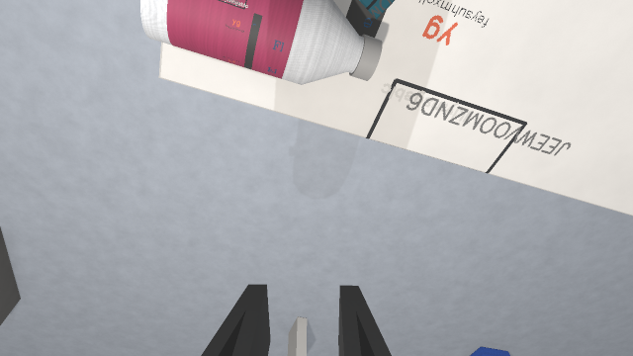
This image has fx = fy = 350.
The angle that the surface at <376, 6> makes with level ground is 1°.
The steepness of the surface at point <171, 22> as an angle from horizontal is 15°.
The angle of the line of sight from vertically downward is 37°.
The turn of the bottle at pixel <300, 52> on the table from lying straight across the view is 18°.
